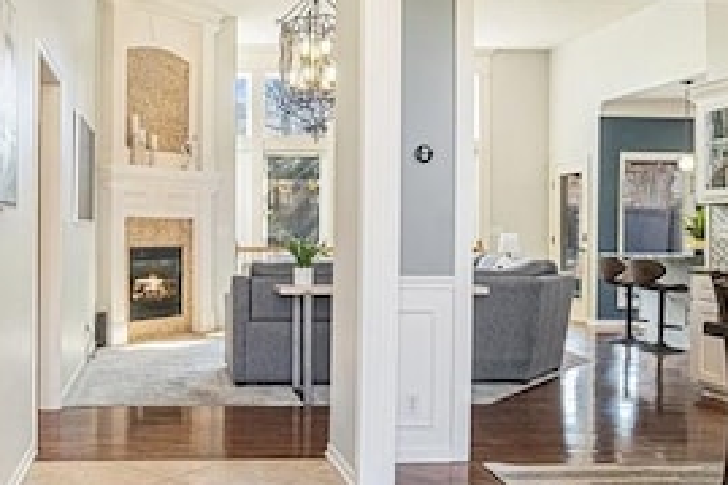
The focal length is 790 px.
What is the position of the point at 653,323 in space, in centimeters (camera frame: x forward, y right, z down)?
(943, 299, 88)

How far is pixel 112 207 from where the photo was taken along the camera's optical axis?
731 cm

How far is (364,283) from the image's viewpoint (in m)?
3.47

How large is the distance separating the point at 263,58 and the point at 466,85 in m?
6.55

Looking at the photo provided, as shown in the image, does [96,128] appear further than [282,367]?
Yes

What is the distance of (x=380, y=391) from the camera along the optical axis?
3.48m

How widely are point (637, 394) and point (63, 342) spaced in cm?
403

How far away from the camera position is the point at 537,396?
583 cm

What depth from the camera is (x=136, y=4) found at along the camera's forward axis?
25.0ft

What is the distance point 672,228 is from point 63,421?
7.96 m

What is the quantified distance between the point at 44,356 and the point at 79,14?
2867mm

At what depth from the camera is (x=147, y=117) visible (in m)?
7.79

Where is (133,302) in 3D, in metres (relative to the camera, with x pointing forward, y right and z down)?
(7.67, -2.33, 0.60)

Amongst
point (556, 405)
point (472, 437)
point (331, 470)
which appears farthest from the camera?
point (556, 405)

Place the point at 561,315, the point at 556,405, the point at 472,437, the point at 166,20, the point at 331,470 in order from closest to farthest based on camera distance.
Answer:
the point at 331,470 → the point at 472,437 → the point at 556,405 → the point at 561,315 → the point at 166,20

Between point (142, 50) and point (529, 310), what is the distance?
175 inches

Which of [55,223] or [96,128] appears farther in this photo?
[96,128]

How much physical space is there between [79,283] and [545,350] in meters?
3.66

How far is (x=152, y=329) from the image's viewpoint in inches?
310

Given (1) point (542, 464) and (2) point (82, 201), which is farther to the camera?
(2) point (82, 201)

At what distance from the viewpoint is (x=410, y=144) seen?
402cm

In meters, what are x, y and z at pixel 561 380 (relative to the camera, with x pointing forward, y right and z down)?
(6.48, 1.42, 1.05)

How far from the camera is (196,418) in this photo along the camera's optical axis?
181 inches
